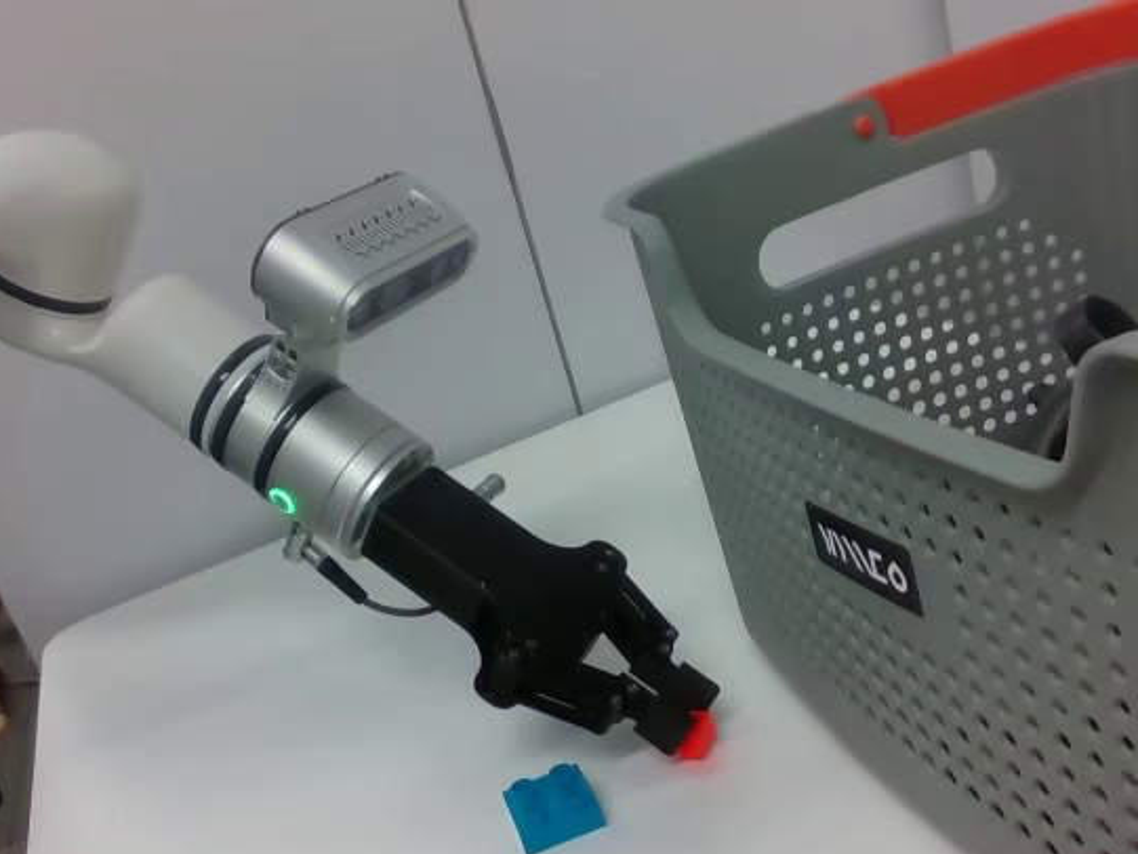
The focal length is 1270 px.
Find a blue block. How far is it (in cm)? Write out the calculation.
Location: (556, 808)
Edges: (515, 822), (591, 792)
Apparent size = sqrt((591 - 515)^2 + (822 - 792)^2) = 82 px
Real size ≈ 3.1 cm
Depth = focal length * real size / apparent size = 1270 * 3.1 / 82 = 48.0 cm
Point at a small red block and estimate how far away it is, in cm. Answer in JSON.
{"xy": [701, 737], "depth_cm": 49.3}
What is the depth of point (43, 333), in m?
0.52
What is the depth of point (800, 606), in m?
0.45
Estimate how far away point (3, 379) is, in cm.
78.5
